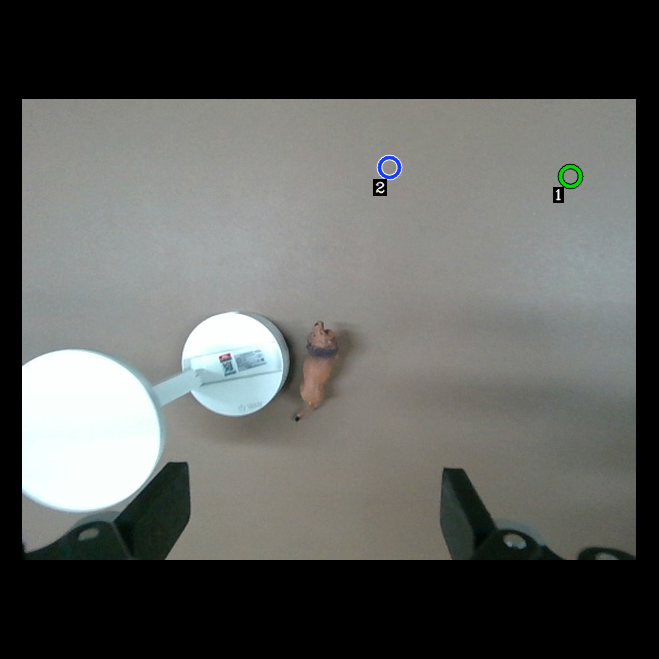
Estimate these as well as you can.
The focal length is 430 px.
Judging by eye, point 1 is 0.462 meters from the camera.
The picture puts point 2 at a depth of 0.481 meters.
